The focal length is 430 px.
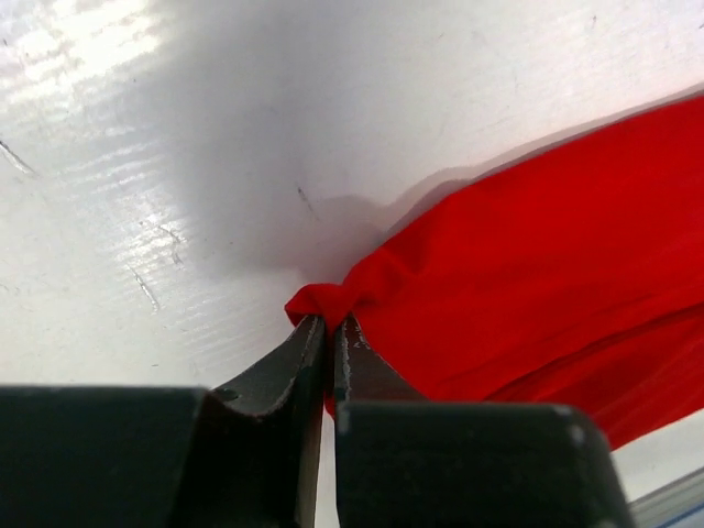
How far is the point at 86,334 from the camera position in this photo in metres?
0.15

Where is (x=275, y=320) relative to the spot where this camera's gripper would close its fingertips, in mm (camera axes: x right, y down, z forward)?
(-24, 4, 24)

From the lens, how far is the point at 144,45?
0.379 ft

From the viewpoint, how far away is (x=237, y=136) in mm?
134

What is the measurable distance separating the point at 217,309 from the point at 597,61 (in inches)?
6.61

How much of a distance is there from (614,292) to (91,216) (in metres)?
0.22

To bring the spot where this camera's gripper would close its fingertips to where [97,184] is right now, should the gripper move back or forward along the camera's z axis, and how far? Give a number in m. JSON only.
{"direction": "back", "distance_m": 0.020}

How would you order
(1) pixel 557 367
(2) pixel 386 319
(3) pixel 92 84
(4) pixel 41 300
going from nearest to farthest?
(3) pixel 92 84 < (4) pixel 41 300 < (2) pixel 386 319 < (1) pixel 557 367

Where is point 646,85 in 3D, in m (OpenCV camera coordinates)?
(0.115, -0.071, 0.166)

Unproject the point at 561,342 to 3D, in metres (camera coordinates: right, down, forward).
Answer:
(0.106, 0.038, 0.214)

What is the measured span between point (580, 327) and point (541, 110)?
112mm

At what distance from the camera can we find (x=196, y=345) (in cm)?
16.9

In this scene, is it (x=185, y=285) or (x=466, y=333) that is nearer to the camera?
(x=185, y=285)

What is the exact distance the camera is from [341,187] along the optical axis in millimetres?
152

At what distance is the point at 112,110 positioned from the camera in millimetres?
121

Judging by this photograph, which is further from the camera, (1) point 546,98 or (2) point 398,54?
(1) point 546,98

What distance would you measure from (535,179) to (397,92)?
67 mm

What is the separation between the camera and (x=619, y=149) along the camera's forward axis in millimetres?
172

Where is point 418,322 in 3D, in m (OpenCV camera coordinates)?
(0.029, 0.024, 0.182)

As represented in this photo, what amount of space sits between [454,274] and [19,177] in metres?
0.15

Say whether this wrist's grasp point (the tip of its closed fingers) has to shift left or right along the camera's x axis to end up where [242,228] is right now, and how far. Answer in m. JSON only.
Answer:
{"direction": "left", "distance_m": 0.032}

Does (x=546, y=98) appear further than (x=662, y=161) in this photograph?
No

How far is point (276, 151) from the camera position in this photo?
0.14 meters

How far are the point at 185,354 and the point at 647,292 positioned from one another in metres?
0.22

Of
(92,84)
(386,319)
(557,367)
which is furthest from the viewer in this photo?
(557,367)

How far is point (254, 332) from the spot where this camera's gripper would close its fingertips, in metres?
0.04

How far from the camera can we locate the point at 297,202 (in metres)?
0.15
